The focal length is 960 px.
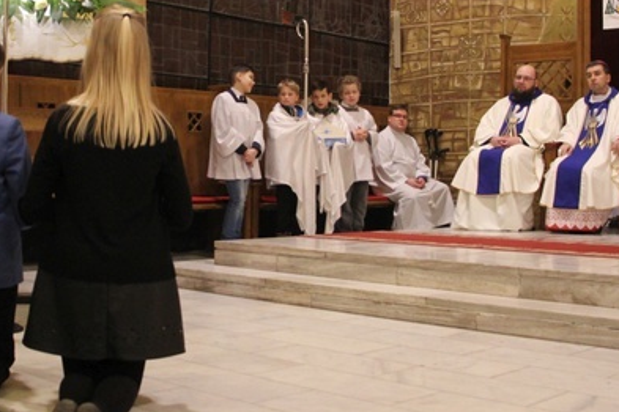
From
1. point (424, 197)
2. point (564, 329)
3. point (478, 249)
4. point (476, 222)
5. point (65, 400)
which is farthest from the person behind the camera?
point (424, 197)

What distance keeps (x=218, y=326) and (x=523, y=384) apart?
170cm

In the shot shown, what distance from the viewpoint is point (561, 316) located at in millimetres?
4585

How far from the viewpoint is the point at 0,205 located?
2946mm

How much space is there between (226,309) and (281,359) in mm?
1495

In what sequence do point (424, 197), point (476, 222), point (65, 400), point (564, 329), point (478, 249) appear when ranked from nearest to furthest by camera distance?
point (65, 400) < point (564, 329) < point (478, 249) < point (476, 222) < point (424, 197)

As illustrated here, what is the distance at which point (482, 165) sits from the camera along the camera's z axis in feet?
25.9

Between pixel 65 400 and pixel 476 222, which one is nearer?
pixel 65 400

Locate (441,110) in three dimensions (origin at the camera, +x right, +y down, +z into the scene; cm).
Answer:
(148, -108, 1092)

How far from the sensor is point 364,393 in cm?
337

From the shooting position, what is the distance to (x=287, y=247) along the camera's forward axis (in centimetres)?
631

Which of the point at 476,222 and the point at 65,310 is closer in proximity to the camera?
the point at 65,310

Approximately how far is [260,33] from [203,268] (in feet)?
12.8

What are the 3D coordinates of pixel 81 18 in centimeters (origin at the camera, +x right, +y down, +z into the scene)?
(-114, -94, 468)

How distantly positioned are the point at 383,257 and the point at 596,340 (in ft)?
5.06

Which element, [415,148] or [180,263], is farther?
[415,148]

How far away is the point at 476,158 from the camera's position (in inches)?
312

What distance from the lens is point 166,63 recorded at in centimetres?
870

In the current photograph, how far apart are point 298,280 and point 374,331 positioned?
3.52 feet

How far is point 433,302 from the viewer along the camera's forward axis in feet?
16.5

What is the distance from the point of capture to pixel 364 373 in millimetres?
3715

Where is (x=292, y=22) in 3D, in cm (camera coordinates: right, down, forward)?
(-17, -183, 949)

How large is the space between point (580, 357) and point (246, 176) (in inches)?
167
